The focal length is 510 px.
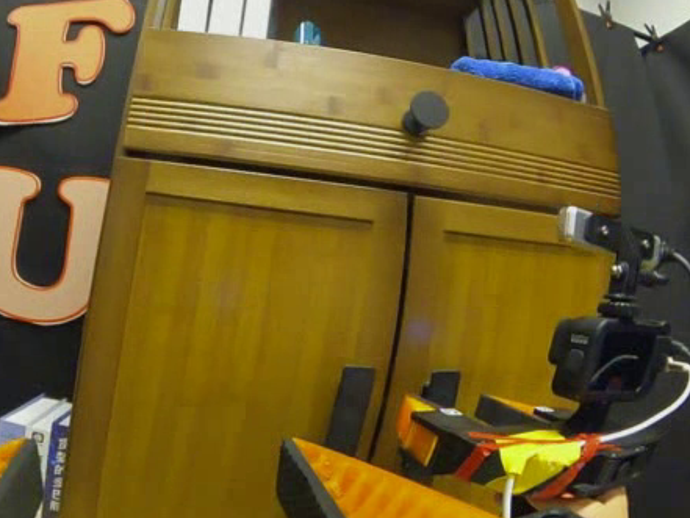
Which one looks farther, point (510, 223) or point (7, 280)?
point (7, 280)

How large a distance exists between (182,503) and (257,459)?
89 millimetres

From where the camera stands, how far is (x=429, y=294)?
1.565 feet

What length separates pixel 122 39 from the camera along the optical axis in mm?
755

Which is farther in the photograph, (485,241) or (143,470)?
(485,241)

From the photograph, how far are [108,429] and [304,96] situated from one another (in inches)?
15.59

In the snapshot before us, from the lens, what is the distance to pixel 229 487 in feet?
1.38

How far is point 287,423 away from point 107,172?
1.902ft

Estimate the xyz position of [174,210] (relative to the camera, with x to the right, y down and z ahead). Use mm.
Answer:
(-147, -47, 413)

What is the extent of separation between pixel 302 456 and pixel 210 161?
0.34 meters

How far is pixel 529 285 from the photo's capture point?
51.8cm

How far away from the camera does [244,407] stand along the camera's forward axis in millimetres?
425

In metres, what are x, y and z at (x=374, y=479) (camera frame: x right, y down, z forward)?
(0.014, 0.073, 0.137)

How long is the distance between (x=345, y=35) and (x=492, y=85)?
0.46 m

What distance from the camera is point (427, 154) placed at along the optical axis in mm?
477

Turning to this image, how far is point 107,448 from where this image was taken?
1.287ft

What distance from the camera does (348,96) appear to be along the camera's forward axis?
1.519 ft

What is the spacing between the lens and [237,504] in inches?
16.61

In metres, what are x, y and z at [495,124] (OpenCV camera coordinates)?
(0.168, -0.151, 0.503)

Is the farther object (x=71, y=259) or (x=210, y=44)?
(x=71, y=259)

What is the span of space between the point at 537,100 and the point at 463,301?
0.27 m

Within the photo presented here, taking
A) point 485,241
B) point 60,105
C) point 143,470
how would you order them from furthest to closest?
point 60,105 → point 485,241 → point 143,470

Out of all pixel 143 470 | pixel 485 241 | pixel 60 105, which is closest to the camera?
pixel 143 470
